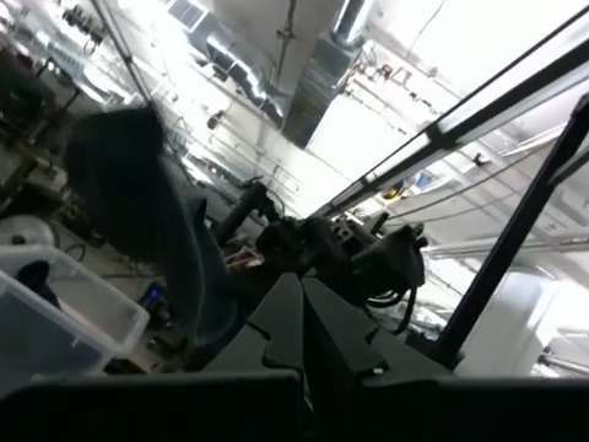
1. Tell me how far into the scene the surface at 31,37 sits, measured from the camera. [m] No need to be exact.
It's 3.9 meters away.
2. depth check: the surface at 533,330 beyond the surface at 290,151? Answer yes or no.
no
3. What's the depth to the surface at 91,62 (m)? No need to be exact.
Maybe 4.1 meters.
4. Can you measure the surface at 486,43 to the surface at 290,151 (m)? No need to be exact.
I get 2.5 meters.
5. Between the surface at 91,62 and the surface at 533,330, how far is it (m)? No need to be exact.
Somewhere around 4.8 meters.
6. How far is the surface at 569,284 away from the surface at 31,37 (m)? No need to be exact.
Looks like 5.6 meters.
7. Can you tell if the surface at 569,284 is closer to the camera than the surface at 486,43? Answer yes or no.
no
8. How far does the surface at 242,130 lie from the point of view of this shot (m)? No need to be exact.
Somewhere near 4.5 meters.
